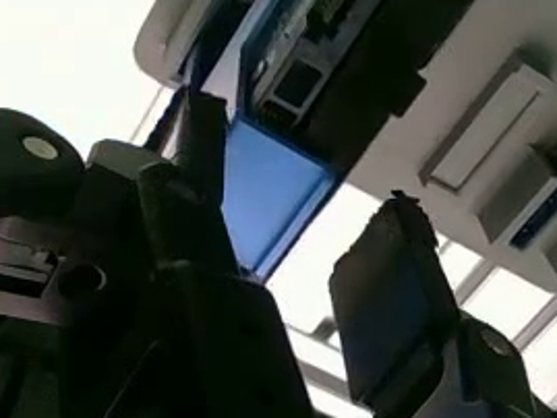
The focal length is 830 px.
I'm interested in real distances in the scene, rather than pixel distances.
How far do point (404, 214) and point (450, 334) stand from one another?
0.034 m

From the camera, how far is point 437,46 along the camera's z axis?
0.145 m

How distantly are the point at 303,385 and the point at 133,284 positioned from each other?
34 mm

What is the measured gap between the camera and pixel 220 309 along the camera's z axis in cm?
8.7

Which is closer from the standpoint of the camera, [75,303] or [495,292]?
[75,303]

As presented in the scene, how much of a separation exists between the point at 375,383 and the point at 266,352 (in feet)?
0.164

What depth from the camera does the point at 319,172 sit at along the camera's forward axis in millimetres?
151

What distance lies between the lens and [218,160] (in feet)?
0.413

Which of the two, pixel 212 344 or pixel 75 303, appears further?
pixel 75 303

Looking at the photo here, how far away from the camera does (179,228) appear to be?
4.13 inches

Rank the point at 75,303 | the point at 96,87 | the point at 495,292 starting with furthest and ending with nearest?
1. the point at 495,292
2. the point at 96,87
3. the point at 75,303

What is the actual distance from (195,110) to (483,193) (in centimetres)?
20.8

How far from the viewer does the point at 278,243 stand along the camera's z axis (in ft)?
0.510

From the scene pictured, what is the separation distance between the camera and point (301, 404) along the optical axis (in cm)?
8.0

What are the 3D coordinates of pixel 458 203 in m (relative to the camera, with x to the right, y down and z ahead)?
(0.070, -0.002, 0.327)

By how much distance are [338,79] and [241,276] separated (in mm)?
57

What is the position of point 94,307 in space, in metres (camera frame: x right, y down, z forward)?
(-0.024, 0.013, 0.107)

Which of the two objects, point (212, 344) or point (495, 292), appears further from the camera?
point (495, 292)

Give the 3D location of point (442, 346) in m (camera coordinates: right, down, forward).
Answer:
(0.024, 0.020, 0.123)

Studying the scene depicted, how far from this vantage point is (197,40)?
0.879 feet

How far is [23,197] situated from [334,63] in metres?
0.067

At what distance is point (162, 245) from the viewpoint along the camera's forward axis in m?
0.100

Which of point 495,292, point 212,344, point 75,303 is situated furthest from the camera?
point 495,292
